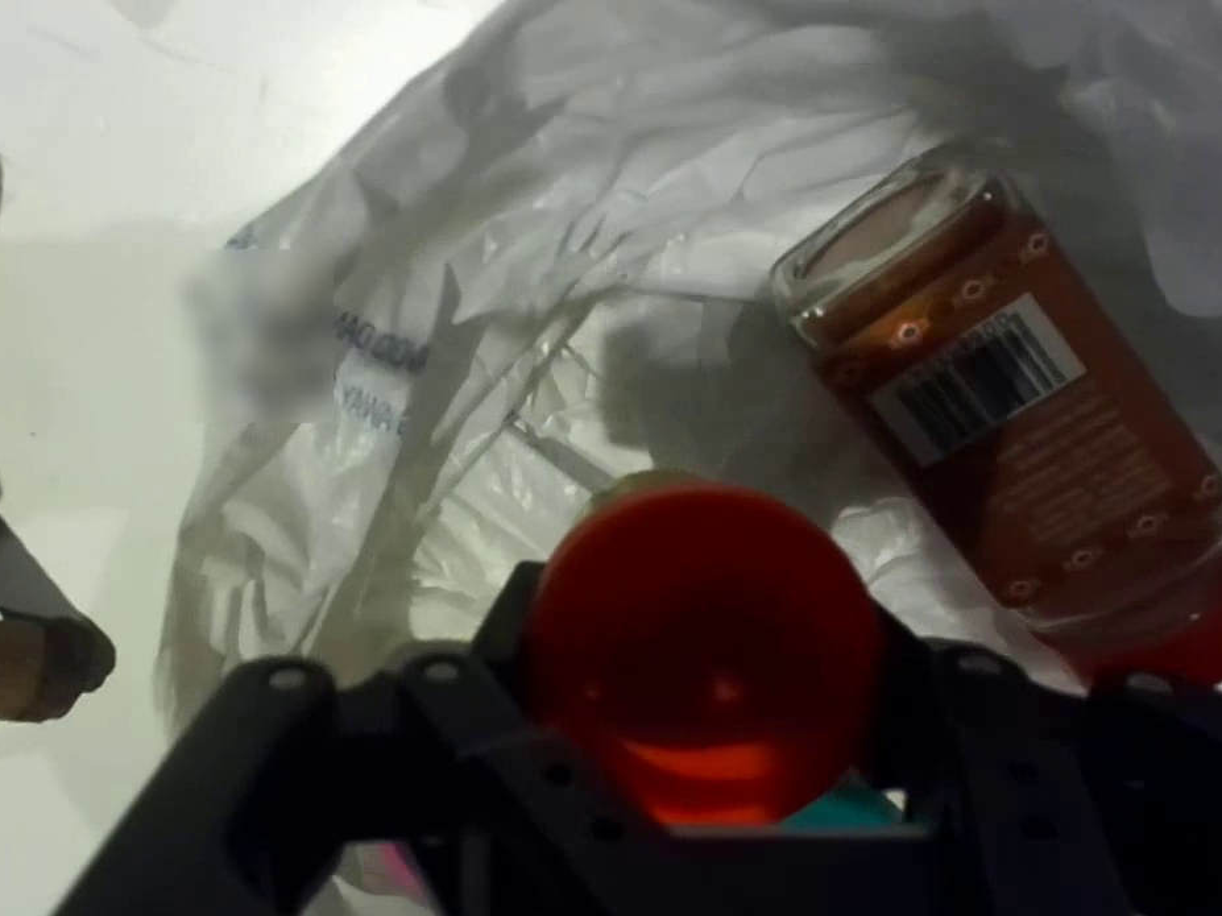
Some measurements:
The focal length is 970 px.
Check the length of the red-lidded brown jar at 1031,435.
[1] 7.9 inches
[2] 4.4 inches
[2] 4.4 inches
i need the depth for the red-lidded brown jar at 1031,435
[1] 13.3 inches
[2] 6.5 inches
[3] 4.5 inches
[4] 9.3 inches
[2] 6.5 inches
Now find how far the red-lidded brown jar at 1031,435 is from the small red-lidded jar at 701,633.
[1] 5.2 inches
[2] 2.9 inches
[2] 2.9 inches
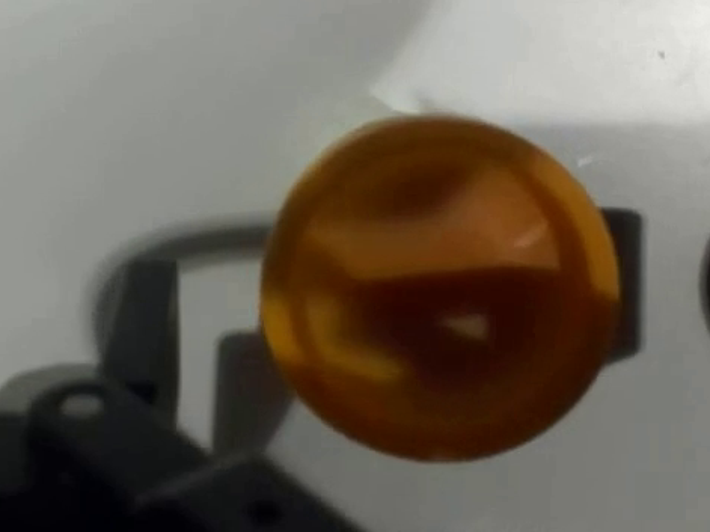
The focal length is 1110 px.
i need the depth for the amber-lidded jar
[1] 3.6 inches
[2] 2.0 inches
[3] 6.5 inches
[3] 6.5 inches
